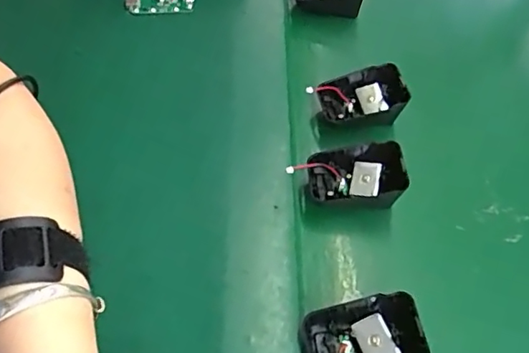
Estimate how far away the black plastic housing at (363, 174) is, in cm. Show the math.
Endpoints: (307, 174), (408, 174)
Actual size: about 7.6 cm
Size in pixels = 408 - 307 = 101 px
Focal length: about 540 px
Distance from the camera = focal length * actual size / size in pixels = 540 * 7.6 / 101 = 40.6 cm
